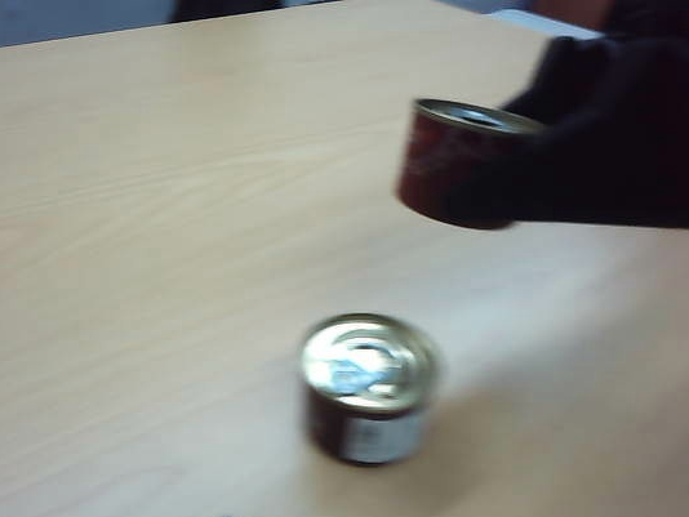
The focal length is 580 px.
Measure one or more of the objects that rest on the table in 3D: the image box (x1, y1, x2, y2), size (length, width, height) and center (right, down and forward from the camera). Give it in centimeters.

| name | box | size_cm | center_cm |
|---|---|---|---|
| small tin can | [301, 313, 440, 464] | [5.3, 5.3, 3.8] | [0.8, 5.7, 24.4] |

